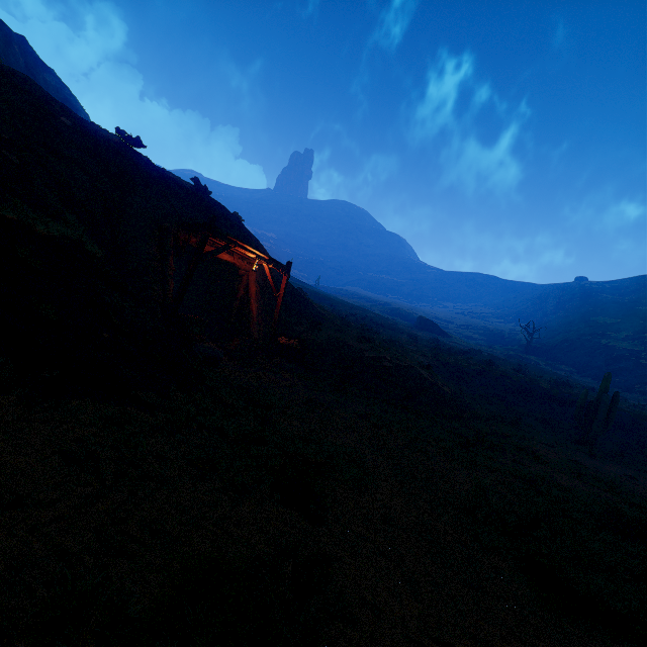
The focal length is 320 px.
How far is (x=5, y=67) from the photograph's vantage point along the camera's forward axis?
11.3 meters

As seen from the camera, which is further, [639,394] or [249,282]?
[639,394]

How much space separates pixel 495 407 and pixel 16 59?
2001 inches

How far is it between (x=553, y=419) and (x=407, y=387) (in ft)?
47.9

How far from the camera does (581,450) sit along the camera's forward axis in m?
15.2

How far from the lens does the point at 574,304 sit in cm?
7144

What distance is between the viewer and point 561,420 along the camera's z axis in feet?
73.8

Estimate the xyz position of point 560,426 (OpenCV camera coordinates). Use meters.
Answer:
(15.78, 6.83, 21.53)

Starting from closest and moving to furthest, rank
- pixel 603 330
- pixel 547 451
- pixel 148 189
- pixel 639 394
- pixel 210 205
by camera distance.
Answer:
pixel 547 451 < pixel 148 189 < pixel 210 205 < pixel 639 394 < pixel 603 330

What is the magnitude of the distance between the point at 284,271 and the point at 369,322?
89.1 ft

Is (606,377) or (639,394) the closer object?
(606,377)

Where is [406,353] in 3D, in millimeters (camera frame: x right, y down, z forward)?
(5914, 2115, 22938)

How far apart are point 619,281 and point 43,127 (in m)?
105

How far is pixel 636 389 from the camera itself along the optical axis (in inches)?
1503

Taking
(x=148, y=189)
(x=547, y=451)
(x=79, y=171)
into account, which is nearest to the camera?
(x=79, y=171)

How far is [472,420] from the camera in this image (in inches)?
603

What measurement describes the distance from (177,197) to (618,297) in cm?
8965

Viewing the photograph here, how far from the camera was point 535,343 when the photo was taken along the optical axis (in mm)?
61312

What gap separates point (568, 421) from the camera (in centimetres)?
2248

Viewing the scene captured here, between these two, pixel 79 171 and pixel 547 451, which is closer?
pixel 79 171

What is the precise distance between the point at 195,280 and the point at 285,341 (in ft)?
26.0

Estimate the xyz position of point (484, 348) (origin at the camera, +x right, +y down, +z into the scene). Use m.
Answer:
(27.60, 4.24, 55.38)

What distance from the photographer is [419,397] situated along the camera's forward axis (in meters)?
14.9
